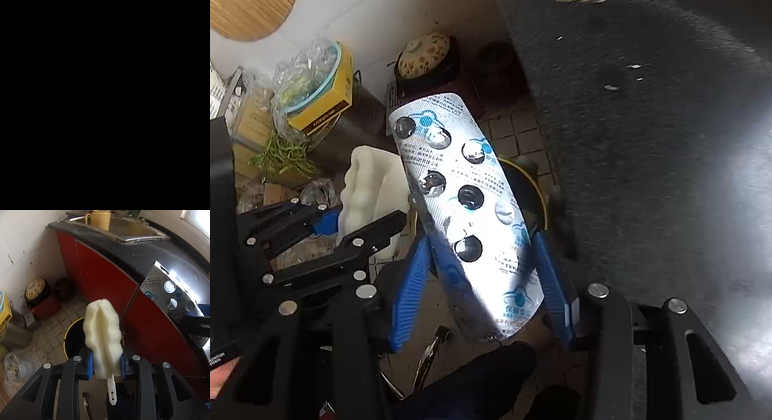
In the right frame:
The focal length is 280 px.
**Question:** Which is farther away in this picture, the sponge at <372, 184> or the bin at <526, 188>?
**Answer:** I'd go with the bin.

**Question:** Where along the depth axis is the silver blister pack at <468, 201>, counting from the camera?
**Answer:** It's 0.113m away.

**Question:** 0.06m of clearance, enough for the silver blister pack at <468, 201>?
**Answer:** yes

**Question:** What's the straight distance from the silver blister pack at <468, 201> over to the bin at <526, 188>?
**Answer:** I'd say 0.367m.

